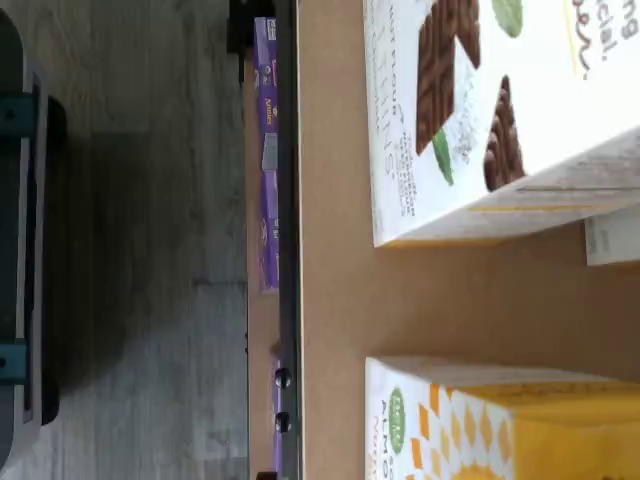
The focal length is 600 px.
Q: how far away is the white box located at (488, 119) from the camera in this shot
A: Roughly 13.2 cm.
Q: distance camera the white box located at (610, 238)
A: Roughly 24.4 cm.
